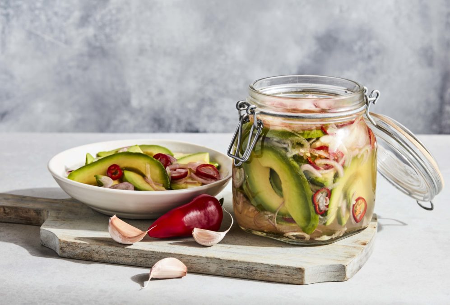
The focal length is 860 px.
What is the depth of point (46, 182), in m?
0.926
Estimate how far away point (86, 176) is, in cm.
75.1
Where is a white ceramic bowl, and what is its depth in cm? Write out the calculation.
Position in the image: (129, 197)
Edge pixels: (56, 181), (226, 182)
Size in the image = √((226 − 56)² + (182 − 181)²) = 170 px
Actual size ≈ 14.6 cm
Distance = focal length × actual size ÷ size in the image = 860 × 14.6 ÷ 170 = 73.9 cm
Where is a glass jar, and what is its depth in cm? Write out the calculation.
Position in the image: (304, 160)
Edge pixels: (299, 243), (309, 75)
Size in the image = √((309 − 299)² + (243 − 75)²) = 168 px
Actual size ≈ 13.4 cm
Distance = focal length × actual size ÷ size in the image = 860 × 13.4 ÷ 168 = 68.6 cm
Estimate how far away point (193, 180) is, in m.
0.765
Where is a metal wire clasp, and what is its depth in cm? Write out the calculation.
Position in the image: (239, 132)
Edge pixels: (238, 165), (250, 103)
Size in the image = √((250 − 238)² + (165 − 103)²) = 63 px
Actual size ≈ 5.1 cm
Distance = focal length × actual size ÷ size in the image = 860 × 5.1 ÷ 63 = 69.6 cm
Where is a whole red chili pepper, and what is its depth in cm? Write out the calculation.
Position in the image: (189, 218)
Edge pixels: (149, 233), (221, 206)
Size in the image = √((221 − 149)² + (233 − 206)²) = 77 px
Actual size ≈ 6.3 cm
Distance = focal length × actual size ÷ size in the image = 860 × 6.3 ÷ 77 = 70.4 cm
